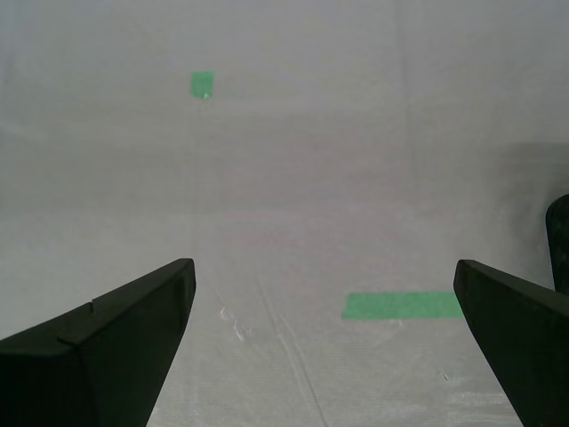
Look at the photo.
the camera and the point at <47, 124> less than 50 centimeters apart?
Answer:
Yes.
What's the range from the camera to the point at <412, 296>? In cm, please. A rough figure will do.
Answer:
Approximately 26 centimeters.
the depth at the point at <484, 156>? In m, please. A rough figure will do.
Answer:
0.28 meters or so.
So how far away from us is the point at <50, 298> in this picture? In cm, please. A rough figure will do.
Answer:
26 centimeters, roughly.
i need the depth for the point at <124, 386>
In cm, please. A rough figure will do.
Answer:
Approximately 7 centimeters.
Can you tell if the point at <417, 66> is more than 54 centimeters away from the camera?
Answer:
No.
